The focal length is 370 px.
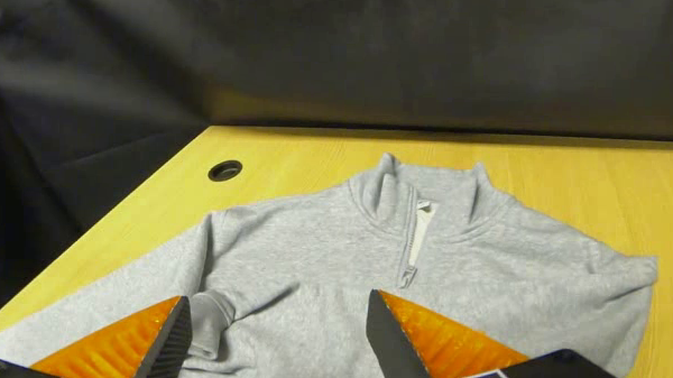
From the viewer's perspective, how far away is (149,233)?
0.44 m

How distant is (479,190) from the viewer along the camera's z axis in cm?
38.8

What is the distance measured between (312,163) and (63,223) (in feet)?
2.31

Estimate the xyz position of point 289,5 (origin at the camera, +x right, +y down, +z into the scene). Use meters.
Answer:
(-0.054, -0.278, 0.421)

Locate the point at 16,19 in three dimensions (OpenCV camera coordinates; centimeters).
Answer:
(-62.5, -37.1, 42.1)

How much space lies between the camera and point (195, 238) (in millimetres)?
379

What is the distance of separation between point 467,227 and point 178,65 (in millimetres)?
523

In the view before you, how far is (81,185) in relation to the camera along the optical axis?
692 mm

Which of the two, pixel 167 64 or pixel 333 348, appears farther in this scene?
pixel 167 64

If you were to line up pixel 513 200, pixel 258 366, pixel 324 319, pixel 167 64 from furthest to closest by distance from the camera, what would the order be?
pixel 167 64
pixel 513 200
pixel 324 319
pixel 258 366

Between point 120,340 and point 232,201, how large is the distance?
0.39 metres

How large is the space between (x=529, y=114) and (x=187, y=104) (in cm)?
57.9

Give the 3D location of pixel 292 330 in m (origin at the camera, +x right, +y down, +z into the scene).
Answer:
(-0.033, 0.138, 0.287)

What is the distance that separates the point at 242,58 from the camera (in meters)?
0.50

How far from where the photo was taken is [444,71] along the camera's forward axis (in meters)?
0.44

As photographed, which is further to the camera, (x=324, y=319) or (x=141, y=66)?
(x=141, y=66)

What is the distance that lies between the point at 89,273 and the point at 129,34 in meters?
0.45

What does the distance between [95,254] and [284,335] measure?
0.31 m

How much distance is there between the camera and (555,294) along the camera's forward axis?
24.8 centimetres

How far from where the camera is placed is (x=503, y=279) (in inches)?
11.18

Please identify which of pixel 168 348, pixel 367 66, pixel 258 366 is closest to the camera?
pixel 168 348

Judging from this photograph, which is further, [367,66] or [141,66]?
[141,66]

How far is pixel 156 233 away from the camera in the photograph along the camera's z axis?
43.7 cm
